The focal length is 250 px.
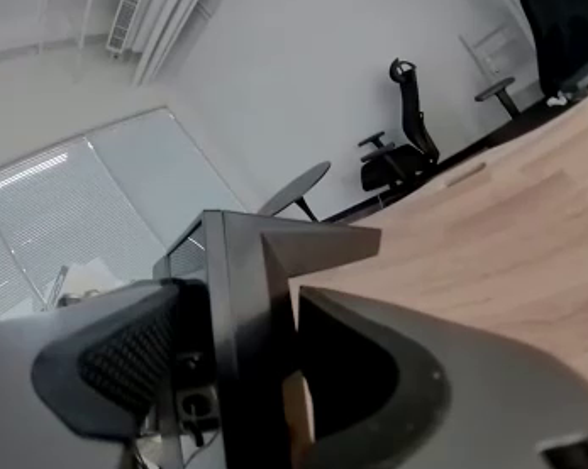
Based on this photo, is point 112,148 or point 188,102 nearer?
point 112,148

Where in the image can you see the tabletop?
[568, 222]

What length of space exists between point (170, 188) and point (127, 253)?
2.651ft

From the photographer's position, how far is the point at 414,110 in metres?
1.605

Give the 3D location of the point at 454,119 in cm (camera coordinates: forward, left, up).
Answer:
(186.6, -135.8, 84.4)

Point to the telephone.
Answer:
(243, 359)

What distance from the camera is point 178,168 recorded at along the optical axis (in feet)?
8.297

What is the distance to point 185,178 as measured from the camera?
8.424 feet

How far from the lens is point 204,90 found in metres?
2.523

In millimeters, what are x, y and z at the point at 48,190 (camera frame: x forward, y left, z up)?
(1520, 2024, 244)

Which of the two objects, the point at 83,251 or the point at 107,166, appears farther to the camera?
the point at 107,166

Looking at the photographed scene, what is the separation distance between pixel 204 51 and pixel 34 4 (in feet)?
6.091

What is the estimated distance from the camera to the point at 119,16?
137.2 centimetres

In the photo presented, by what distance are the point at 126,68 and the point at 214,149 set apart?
1541mm

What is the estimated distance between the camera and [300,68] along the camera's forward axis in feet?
6.724

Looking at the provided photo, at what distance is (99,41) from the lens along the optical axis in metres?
1.906

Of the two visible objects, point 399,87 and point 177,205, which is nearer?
point 399,87

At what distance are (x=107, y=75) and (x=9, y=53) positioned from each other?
1134 mm

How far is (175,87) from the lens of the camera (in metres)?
2.637
